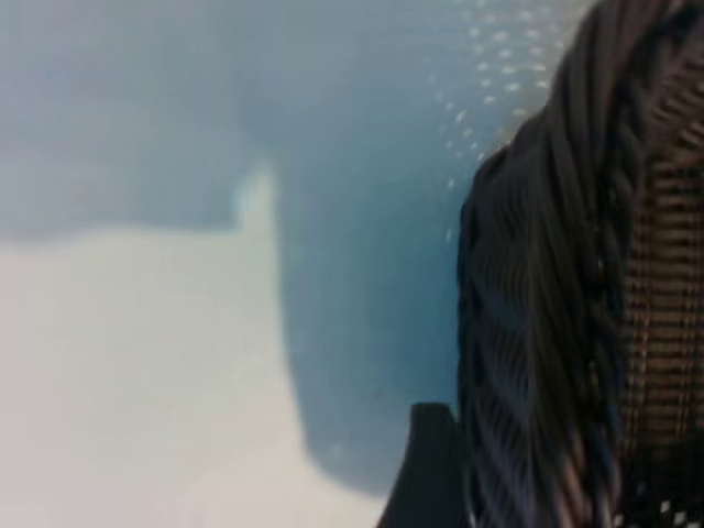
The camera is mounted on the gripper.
Where along the depth axis is the spot at (337,282), counting from the camera in inches? Just the number. -> 3.9
What is the direct line distance between the spot at (356,292) and the spot at (210,437) in inches? Just the number. -> 1.4
Report the depth value at the spot at (277,356). [inches] Just the number. -> 3.9
Depth reading at the spot at (136,485) in inches? Just the number. -> 3.8
please estimate depth for the spot at (210,437)
[inches] Just the number. -> 3.9
